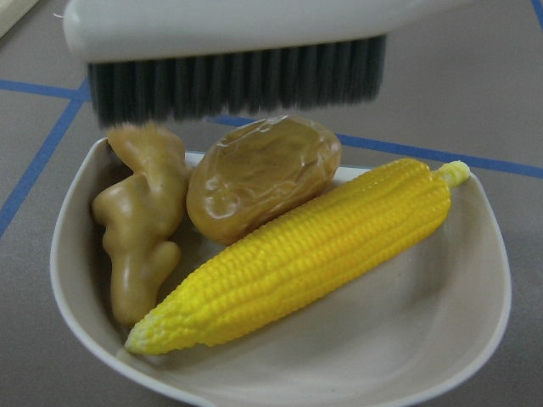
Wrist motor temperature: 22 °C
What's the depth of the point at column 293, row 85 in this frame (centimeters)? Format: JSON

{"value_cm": 15}

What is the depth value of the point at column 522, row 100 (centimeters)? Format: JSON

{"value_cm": 33}

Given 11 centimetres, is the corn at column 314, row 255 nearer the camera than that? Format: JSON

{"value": false}

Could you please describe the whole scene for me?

An off-white bowl sits on a grey surface marked with blue lines. Inside it are a yellow ear of corn, a knobbly tan item that looks like ginger, and a wrinkled brown oval item. A white brush with dark bristles reaches in across the top of the view.

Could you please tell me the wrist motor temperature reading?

It is 22 °C.

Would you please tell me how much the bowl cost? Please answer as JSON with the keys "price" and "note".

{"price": null, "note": "I'm sorry, but the price of the bowl can't be told from a photo."}

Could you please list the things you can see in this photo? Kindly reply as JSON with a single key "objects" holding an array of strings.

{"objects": ["white brush with dark bristles", "yellow ear of corn", "knobbly tan ginger-like item", "wrinkled brown oval item", "off-white bowl", "grey surface with blue lines"]}

